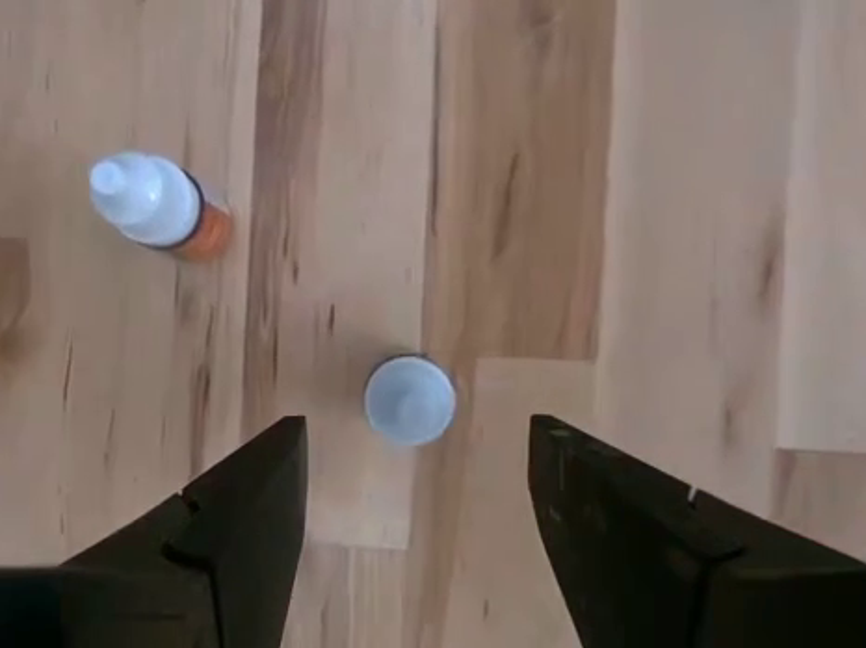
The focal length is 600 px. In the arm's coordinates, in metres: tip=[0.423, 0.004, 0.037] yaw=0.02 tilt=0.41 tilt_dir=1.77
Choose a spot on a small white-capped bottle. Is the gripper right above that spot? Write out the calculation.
Small white-capped bottle: pixel (409, 401)
Spot straight below the gripper: (426, 437)
Gap right in the image ≈ -0.003 m
Gap up in the image ≈ 0.006 m
Image right, in the arm's axes = (cos(yaw), sin(yaw)) = (cos(0.02), sin(0.02)) = (1.000, 0.020)
Image up, in the arm's axes = (-sin(yaw), cos(yaw)) = (-0.020, 1.000)
Move = gap right * image right + gap up * image up = -0.003 * (1.000, 0.020) + 0.006 * (-0.020, 1.000) = (-0.003, 0.006) m
New position = tip + move = (0.423, 0.004) + (-0.003, 0.006) = (0.420, 0.010) m
Distance to move = sqrt((-0.003)^2 + 0.006^2) = 0.007 m
Lined up (within 0.02 m)? 0.007 < 0.02, so yes
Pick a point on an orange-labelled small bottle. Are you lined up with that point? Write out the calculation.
Orange-labelled small bottle: pixel (160, 205)
Spot straight below the gripper: (426, 437)
Gap right in the image ≈ -0.050 m
Gap up in the image ≈ 0.043 m
Image right, in the arm's axes = (cos(yaw), sin(yaw)) = (cos(0.02), sin(0.02)) = (1.000, 0.020)
Image up, in the arm's axes = (-sin(yaw), cos(yaw)) = (-0.020, 1.000)
Move = gap right * image right + gap up * image up = -0.050 * (1.000, 0.020) + 0.043 * (-0.020, 1.000) = (-0.051, 0.042) m
New position = tip + move = (0.423, 0.004) + (-0.051, 0.042) = (0.372, 0.046) m
Distance to move = sqrt((-0.051)^2 + 0.042^2) = 0.066 m
Lined up (within 0.02 m)? 0.066 >= 0.02, so no
